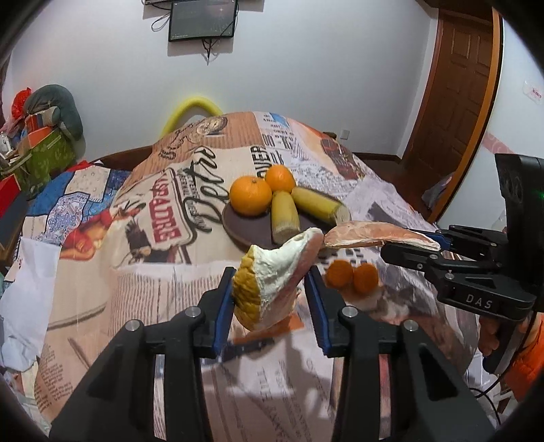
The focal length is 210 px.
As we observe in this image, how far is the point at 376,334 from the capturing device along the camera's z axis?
61 mm

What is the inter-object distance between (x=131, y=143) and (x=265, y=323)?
1.571 m

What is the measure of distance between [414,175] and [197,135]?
2204 millimetres

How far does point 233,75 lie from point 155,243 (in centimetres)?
131.2

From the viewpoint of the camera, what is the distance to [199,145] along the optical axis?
18.59 inches

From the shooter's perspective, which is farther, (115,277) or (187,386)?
(115,277)

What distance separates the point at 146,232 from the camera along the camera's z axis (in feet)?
0.831

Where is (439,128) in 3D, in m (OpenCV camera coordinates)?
(1.624, -0.887, 1.409)

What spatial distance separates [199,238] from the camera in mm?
263

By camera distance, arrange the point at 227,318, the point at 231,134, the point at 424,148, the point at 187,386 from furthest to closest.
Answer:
1. the point at 424,148
2. the point at 231,134
3. the point at 227,318
4. the point at 187,386

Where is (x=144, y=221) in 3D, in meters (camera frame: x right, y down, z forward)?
(-0.189, 0.003, 0.267)

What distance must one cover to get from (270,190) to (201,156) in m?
0.201

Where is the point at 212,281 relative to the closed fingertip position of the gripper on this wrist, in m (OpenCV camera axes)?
(-0.067, 0.034, 0.090)

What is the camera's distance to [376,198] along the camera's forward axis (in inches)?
15.64

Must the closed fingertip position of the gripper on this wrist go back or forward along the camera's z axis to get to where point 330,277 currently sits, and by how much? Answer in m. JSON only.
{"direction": "forward", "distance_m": 0.103}

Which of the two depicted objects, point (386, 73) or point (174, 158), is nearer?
point (174, 158)

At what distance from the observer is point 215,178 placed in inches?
16.12

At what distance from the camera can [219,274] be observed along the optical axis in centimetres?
22.9

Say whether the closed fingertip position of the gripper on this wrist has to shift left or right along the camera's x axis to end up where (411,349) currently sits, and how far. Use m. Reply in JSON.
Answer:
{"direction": "right", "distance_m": 0.049}

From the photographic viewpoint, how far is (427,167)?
1.667 metres

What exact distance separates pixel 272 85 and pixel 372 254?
1.383 meters

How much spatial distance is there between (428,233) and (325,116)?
1.643m

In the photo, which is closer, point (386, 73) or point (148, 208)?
point (148, 208)

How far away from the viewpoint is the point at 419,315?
19.9cm

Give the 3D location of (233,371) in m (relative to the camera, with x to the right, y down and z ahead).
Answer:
(-0.035, 0.137, 0.150)

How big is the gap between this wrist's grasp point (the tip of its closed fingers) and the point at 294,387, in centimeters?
11.8

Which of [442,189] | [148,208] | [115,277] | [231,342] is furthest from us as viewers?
[442,189]
